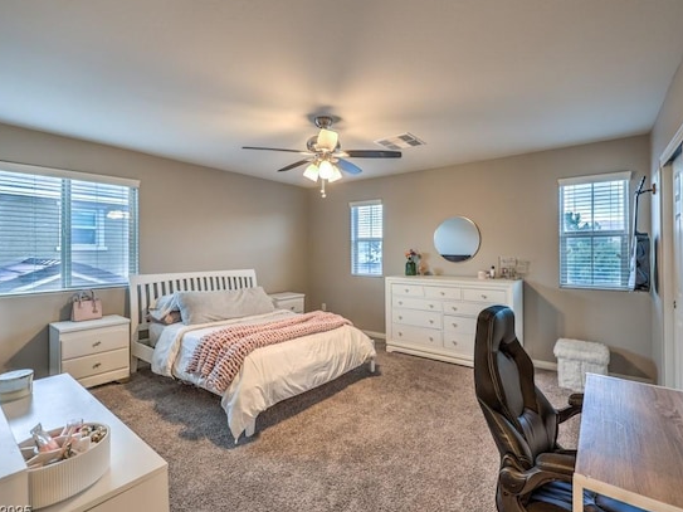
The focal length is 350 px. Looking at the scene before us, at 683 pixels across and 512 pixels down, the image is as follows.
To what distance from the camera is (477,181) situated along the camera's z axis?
176 inches

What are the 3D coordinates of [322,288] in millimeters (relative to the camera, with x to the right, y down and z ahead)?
(-315, 585, 6237)

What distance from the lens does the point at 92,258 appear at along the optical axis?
3981mm

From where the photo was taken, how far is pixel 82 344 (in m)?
3.52

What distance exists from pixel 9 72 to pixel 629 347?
568cm

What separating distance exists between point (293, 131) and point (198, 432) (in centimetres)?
272

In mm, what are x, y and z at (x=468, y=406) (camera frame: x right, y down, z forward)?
(1123, 1326, 2978)

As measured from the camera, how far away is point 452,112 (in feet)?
9.57

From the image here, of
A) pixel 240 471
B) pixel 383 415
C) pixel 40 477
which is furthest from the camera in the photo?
pixel 383 415

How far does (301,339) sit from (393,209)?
2843 mm

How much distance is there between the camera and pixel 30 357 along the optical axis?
11.7 feet

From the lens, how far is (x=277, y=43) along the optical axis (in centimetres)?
203

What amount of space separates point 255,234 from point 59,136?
2505 millimetres

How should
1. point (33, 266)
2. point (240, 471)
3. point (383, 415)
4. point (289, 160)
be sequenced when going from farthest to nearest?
point (289, 160) → point (33, 266) → point (383, 415) → point (240, 471)

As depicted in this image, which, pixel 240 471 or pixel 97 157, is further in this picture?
pixel 97 157

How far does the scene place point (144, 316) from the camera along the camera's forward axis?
4122 mm

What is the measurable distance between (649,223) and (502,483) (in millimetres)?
3424

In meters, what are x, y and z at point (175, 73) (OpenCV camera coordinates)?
(-1.09, -1.21, 2.40)

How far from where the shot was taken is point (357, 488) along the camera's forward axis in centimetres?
200

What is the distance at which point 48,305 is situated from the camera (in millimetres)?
3690

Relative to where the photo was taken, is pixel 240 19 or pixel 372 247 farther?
pixel 372 247

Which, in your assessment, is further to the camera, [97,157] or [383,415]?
[97,157]

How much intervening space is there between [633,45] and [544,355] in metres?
3.20
